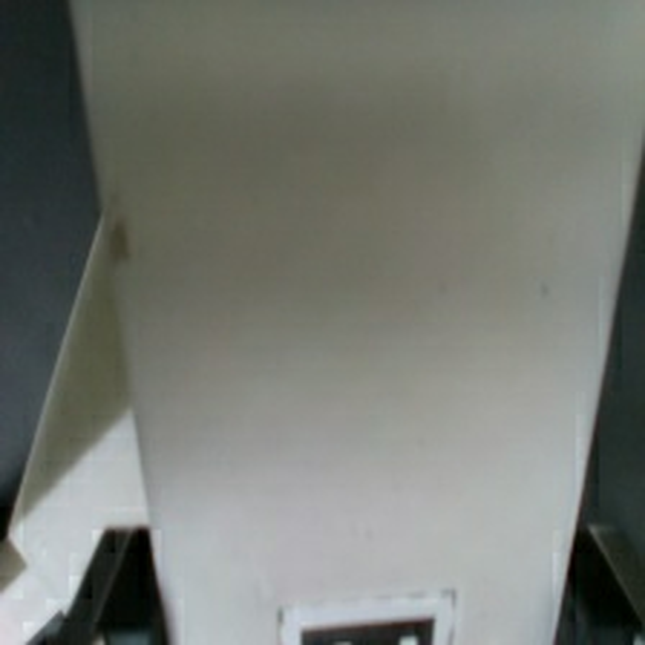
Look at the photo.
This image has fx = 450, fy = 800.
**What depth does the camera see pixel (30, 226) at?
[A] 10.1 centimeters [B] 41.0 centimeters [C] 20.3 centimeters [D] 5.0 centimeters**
[C]

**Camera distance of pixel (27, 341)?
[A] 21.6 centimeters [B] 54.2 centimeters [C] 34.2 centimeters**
[A]

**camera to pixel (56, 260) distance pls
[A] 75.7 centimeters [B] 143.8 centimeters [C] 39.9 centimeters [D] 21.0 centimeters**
[D]

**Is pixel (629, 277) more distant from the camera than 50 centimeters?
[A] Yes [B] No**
[B]

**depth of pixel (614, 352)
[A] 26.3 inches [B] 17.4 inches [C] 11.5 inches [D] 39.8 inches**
[C]

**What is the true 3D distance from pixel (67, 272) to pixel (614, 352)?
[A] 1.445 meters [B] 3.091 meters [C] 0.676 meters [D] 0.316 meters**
[D]

